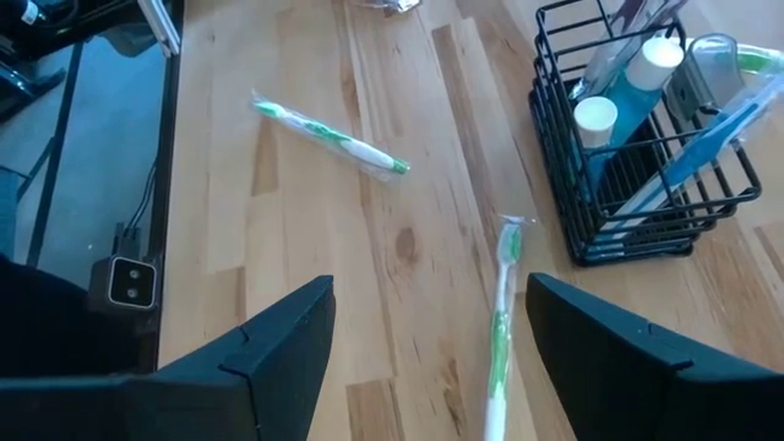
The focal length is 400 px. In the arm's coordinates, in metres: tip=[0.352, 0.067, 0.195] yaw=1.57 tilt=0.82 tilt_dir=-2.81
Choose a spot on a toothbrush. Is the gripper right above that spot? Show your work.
Toothbrush: at (358, 148)
Spot straight below the gripper: (505, 349)
Gap right in the picture ≈ -0.115 m
Gap up in the picture ≈ 0.182 m
Picture right, in the arm's axes = (cos(yaw), sin(yaw)) = (cos(1.57), sin(1.57)) = (0.001, 1.000)
Picture up, in the arm's axes = (-sin(yaw), cos(yaw)) = (-1.000, 0.001)
Move = gap right * picture right + gap up * picture up = -0.115 * (0.001, 1.000) + 0.182 * (-1.000, 0.001) = (-0.182, -0.115) m
Target = tip + move = (0.352, 0.067) + (-0.182, -0.115) = (0.170, -0.048) m
Length of the move = sqrt((-0.182)^2 + (-0.115)^2) = 0.215 m
Lined up (within 0.02 m)? 0.215 >= 0.02, so no
